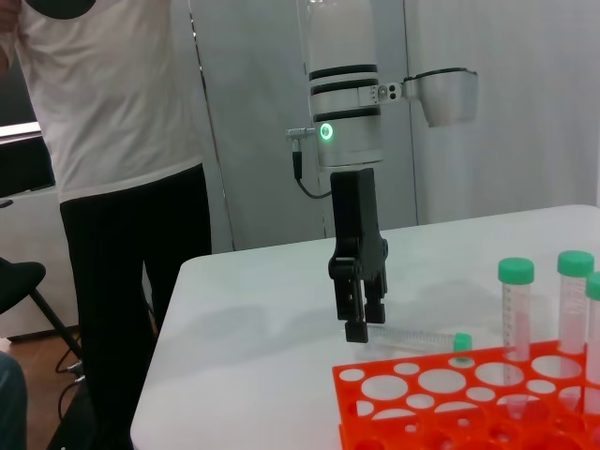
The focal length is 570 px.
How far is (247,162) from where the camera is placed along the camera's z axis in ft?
7.07

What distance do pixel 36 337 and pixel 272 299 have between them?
165.4cm

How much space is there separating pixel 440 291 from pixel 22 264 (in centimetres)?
133.0

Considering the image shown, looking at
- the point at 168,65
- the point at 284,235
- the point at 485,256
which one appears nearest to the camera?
the point at 485,256

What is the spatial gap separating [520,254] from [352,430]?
17.80 inches

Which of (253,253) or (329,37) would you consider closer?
(329,37)

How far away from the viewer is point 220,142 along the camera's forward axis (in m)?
2.15

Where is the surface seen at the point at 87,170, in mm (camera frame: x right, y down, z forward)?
(-423, -109, 1107)

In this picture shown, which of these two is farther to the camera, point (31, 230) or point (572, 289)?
point (31, 230)

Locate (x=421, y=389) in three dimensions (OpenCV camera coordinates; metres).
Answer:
(0.071, 0.101, 0.352)

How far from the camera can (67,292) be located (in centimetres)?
192.3

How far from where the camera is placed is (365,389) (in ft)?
1.21

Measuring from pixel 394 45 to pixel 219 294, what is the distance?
1.55 m

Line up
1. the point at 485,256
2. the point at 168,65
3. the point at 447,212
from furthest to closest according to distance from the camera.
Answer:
the point at 447,212 > the point at 168,65 > the point at 485,256

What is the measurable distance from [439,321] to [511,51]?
3.116ft

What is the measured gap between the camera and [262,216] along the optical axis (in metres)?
2.21

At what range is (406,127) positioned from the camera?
204.5cm

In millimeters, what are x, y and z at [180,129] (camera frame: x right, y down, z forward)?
(-269, -207, 1217)

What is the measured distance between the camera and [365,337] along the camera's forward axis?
48.4 centimetres

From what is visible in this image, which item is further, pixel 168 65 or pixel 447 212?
pixel 447 212

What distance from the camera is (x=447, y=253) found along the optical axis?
2.363 feet

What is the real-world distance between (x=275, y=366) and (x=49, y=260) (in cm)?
161.4

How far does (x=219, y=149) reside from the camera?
2153 mm
